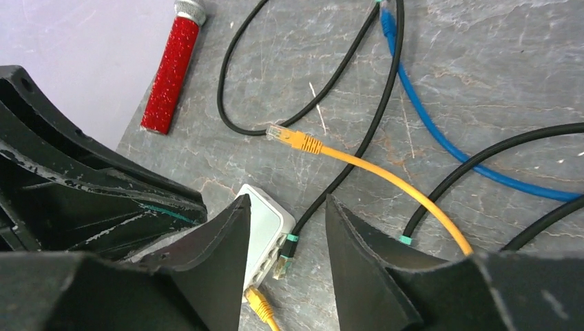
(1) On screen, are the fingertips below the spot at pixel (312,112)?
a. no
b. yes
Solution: b.
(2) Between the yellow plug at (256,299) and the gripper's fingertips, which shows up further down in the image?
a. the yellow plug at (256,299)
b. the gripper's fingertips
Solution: a.
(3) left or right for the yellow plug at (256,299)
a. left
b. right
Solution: a.
